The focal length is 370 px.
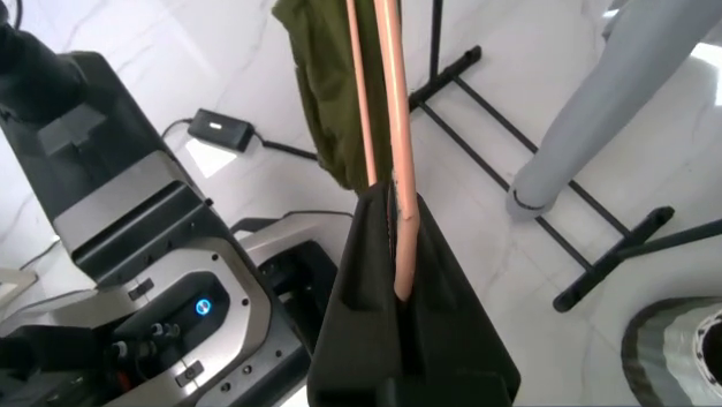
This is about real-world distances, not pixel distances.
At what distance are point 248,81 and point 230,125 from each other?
198 mm

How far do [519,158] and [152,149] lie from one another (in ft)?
3.23

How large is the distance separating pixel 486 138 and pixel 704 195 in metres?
0.59

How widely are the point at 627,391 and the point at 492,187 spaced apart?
23.85 inches

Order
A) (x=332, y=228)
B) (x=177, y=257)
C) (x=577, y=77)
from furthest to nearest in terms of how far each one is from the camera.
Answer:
(x=577, y=77) > (x=332, y=228) > (x=177, y=257)

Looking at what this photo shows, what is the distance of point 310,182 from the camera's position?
1.18 m

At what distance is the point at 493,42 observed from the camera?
48.92 inches

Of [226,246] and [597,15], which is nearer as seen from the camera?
[226,246]

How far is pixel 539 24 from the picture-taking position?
1.24m

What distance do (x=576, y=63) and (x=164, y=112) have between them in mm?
1411

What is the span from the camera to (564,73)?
117.5 cm

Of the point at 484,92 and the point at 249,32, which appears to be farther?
the point at 249,32

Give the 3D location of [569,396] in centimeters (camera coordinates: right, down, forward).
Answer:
(51.9, 47.9, 91.5)

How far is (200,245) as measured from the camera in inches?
16.42

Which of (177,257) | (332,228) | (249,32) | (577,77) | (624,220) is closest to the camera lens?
(177,257)

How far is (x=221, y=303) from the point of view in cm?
40.0

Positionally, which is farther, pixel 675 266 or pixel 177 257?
pixel 675 266

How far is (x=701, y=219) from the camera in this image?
38.88 inches

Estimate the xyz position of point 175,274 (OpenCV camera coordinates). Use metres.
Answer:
(-0.201, 0.077, 0.399)

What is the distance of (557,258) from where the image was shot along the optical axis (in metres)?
1.01

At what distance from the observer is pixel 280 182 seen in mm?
1195

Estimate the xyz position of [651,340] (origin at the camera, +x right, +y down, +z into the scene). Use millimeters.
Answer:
(572, 271, 726)

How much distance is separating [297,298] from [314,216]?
0.20 metres
